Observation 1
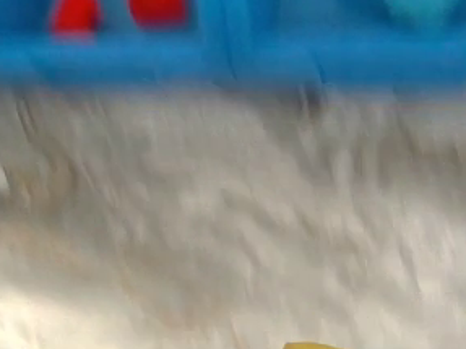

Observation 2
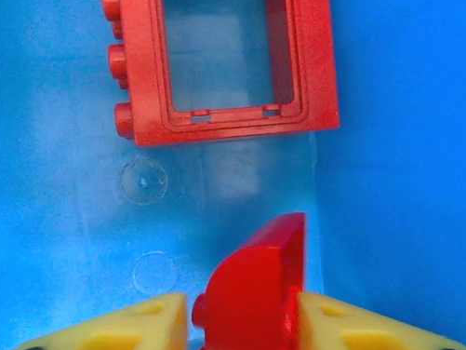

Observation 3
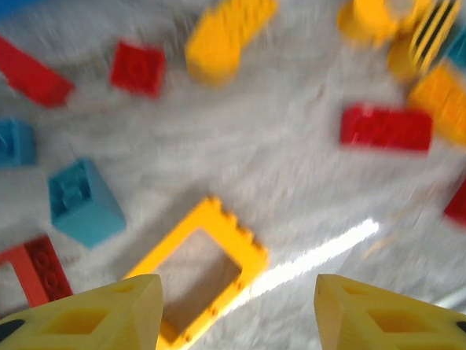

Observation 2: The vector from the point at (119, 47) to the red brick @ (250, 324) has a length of 0.077 m.
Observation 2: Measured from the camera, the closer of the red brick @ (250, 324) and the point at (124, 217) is the red brick @ (250, 324).
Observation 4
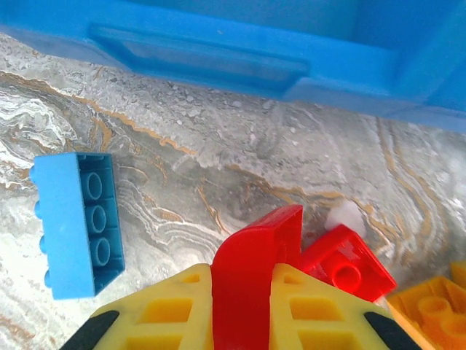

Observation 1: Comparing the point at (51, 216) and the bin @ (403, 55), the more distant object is the point at (51, 216).
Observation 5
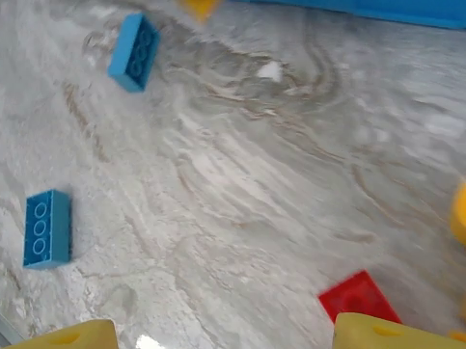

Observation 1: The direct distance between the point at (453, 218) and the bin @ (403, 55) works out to 0.088 m.
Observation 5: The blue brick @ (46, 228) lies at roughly 0.310 m from the camera.
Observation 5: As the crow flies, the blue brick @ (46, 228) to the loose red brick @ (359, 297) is 0.250 m.
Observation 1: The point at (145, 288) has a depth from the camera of 0.347 m.
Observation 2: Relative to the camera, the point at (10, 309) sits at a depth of 0.119 m.
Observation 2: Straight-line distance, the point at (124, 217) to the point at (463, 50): 0.106 m.
